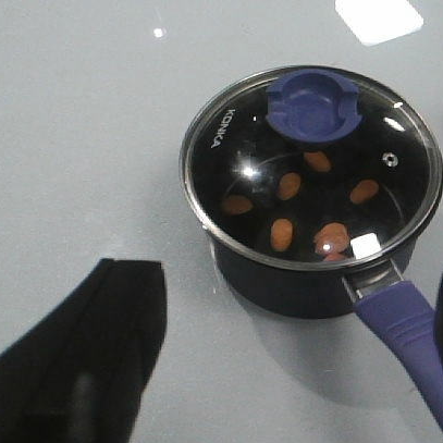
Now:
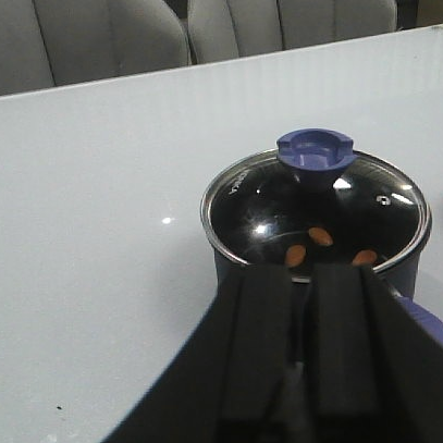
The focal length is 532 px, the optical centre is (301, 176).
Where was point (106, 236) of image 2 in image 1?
[81, 154]
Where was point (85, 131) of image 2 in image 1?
out of view
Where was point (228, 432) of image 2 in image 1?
on the gripper
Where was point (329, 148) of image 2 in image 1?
[329, 98]
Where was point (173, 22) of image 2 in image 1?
out of view
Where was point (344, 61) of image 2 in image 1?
out of view
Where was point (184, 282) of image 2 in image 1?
[171, 216]
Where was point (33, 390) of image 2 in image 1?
hidden
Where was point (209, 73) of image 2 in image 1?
out of view
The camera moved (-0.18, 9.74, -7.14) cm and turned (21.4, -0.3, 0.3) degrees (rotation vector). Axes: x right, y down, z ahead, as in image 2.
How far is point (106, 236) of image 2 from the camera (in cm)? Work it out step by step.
In image 1: (81, 154)
Lens distortion: small
With the camera's turn undone = (81, 154) rotated by (-21.4, 0.3, -0.3) degrees = (72, 361)
Shift in y = 361 − 236 = 125 px
Pixels from centre = 361 − 176 = 185 px
Depth = (focal length × move down − pixels from centre × move ahead) ÷ shift = (532 × 9.74 − 185 × (-7.14)) ÷ 125 = (5181.68 − (-1320.9)) ÷ 125 = 6502.58 ÷ 125 = 52.0 cm
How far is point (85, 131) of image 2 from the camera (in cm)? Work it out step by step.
In image 1: out of view, so can't triangulate
Estimated depth ≈ 70.7 cm
